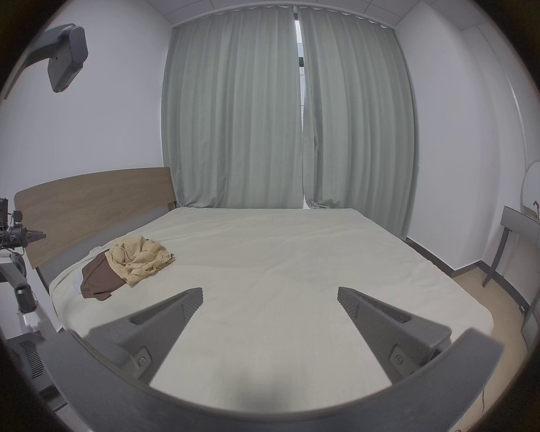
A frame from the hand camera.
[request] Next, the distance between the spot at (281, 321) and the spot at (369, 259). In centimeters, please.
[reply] 49 cm
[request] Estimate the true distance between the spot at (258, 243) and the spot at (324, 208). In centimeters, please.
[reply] 94 cm
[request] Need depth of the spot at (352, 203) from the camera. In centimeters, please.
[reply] 140 cm
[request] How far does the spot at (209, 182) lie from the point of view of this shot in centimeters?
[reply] 143 cm
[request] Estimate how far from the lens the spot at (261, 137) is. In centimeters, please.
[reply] 127 cm
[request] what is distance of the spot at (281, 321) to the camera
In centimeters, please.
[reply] 33 cm
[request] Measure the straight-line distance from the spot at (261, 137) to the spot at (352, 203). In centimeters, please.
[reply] 114 cm
